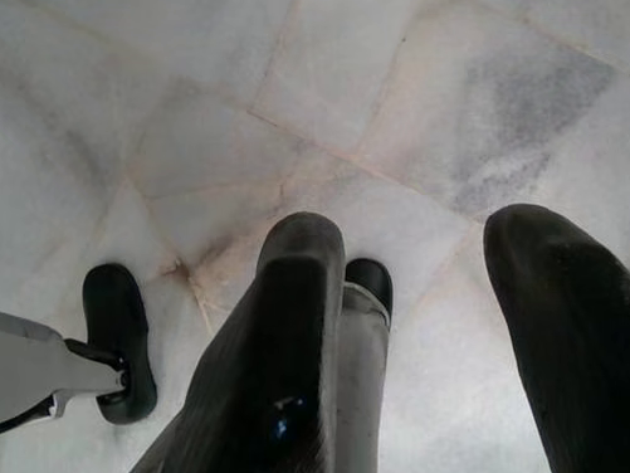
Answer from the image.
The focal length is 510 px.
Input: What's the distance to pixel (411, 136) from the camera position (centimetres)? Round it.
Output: ~61 centimetres.
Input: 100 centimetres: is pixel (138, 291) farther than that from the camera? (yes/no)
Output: No.
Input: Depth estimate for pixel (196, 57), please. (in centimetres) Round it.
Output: ~64 centimetres.
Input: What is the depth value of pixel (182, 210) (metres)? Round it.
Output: ~0.64 metres.
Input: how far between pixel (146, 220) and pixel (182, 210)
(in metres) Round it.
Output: ~0.05 metres.
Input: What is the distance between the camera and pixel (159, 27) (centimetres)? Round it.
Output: ~65 centimetres.
